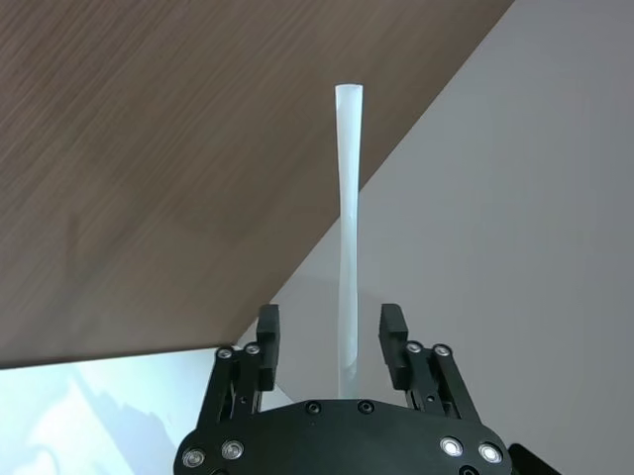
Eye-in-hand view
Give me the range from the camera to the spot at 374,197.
0.721 metres

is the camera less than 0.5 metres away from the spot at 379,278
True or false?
False

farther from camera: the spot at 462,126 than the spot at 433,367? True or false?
True

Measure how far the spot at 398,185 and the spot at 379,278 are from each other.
0.172 metres

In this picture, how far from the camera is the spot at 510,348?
0.598 metres

